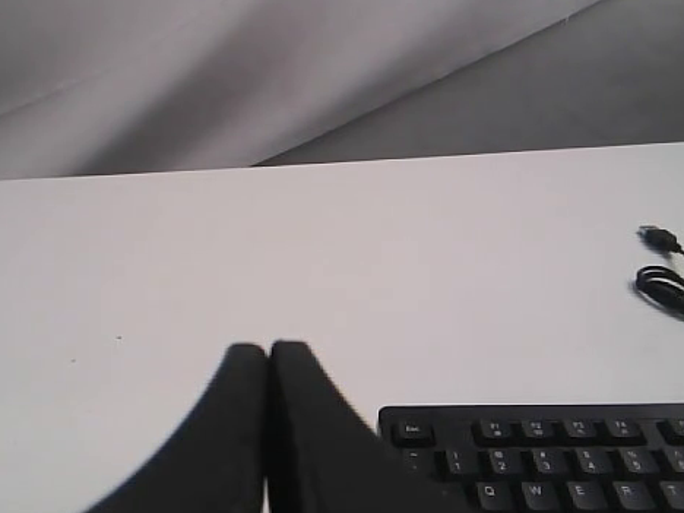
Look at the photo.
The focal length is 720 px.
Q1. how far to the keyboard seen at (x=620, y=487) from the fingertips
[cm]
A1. 26.8 cm.

